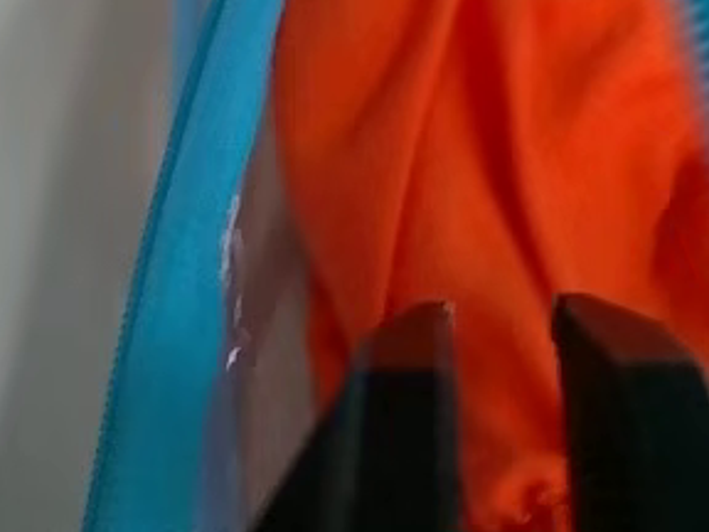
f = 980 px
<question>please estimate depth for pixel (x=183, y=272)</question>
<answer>approximately 4.5 in</answer>
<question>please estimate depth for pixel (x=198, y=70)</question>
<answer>approximately 4.9 in</answer>
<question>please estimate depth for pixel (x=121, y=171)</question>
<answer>approximately 4.9 in</answer>
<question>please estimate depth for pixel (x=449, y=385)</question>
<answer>approximately 3.0 in</answer>
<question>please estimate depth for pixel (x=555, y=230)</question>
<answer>approximately 5.0 in</answer>
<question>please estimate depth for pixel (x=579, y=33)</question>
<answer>approximately 5.5 in</answer>
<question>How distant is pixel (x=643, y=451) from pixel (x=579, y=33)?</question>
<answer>approximately 3.4 in</answer>
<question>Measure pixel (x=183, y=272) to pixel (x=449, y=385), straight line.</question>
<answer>approximately 1.9 in</answer>
